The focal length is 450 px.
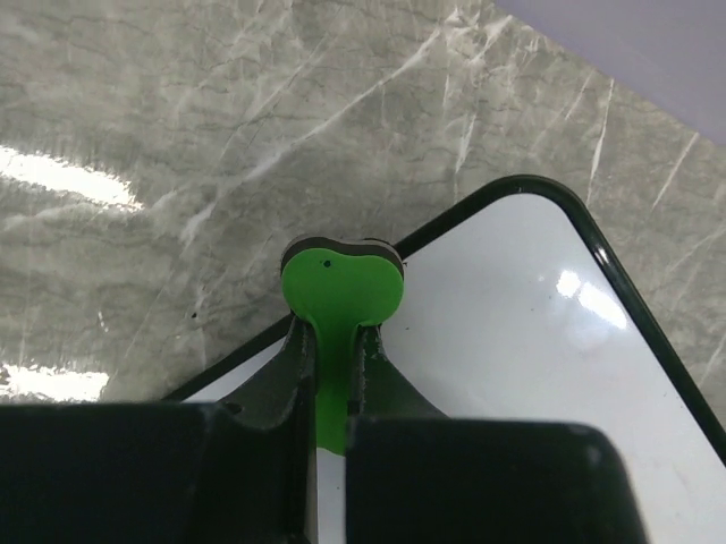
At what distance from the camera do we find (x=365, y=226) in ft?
0.74

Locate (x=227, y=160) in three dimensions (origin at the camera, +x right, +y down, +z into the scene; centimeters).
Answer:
(-5.9, -5.0, 19.5)

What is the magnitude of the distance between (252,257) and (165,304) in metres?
0.04

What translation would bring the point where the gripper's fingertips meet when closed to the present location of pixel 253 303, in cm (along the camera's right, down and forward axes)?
(-4.5, -0.4, 6.1)

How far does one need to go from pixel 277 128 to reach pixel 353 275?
4.21 inches

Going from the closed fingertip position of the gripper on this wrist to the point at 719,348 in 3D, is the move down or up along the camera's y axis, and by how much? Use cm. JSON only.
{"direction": "down", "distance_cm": 4.3}

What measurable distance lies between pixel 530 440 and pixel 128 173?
191 mm

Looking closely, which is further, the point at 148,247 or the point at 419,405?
the point at 148,247

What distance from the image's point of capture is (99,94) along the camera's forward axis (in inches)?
6.80

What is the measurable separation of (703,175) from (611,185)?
94mm

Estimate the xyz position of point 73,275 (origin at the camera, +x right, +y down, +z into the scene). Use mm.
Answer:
(-118, 0, 180)

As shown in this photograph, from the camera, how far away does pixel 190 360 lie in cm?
20.3

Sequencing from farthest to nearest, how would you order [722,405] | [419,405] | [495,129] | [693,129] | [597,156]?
[722,405]
[693,129]
[597,156]
[495,129]
[419,405]

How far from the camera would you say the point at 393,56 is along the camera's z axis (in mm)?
215

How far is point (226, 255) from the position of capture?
7.93 inches

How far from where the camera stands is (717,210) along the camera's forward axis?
0.33 meters

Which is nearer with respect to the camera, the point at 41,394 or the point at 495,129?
the point at 41,394

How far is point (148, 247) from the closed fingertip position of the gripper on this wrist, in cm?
9.8

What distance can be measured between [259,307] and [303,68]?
11.2cm

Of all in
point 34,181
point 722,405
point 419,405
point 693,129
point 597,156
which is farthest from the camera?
point 722,405

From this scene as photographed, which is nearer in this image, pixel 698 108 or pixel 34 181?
pixel 34 181

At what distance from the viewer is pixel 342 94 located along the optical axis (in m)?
0.21

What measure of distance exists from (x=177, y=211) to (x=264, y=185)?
4.0cm

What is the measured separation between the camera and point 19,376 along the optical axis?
178 mm

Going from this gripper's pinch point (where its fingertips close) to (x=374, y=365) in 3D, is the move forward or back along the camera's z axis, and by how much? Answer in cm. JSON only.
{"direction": "back", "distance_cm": 4.3}

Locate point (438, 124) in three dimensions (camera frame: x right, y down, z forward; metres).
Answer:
(0.040, -0.079, 0.231)

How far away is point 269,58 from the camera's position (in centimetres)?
19.4
